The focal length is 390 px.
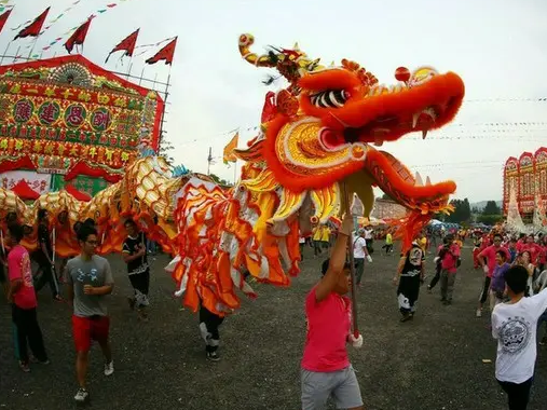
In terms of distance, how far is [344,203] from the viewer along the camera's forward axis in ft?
8.83

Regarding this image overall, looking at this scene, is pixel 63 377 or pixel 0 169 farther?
pixel 0 169

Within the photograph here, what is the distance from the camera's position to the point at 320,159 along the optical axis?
2.66 meters

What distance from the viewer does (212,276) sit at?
354 cm

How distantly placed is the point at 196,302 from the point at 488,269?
5.76 meters

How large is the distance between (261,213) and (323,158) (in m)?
0.70

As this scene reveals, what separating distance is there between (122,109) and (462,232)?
28004 mm

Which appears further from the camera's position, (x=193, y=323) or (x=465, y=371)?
(x=193, y=323)

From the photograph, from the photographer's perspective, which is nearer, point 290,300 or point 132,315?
point 132,315

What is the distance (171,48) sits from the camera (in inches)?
685

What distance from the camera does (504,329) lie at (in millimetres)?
2670

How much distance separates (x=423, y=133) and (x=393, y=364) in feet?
10.7

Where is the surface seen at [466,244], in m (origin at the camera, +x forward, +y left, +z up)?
(34.04, -17.57, -3.57)

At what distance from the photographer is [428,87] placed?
7.15 ft

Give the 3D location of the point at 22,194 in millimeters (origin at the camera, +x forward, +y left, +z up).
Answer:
(17170, 10523, 412)

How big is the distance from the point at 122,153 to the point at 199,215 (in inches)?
614

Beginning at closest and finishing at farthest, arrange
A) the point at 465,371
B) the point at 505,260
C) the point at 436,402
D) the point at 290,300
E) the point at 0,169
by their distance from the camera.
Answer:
1. the point at 436,402
2. the point at 465,371
3. the point at 505,260
4. the point at 290,300
5. the point at 0,169

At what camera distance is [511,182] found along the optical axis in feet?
92.2

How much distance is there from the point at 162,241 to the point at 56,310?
201 centimetres

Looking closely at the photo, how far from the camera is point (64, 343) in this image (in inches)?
197

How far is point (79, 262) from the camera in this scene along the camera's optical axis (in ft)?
12.1

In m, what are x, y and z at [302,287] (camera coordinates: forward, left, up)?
(9.08, -0.70, -1.95)

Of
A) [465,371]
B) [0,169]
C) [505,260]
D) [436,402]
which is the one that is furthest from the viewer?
[0,169]
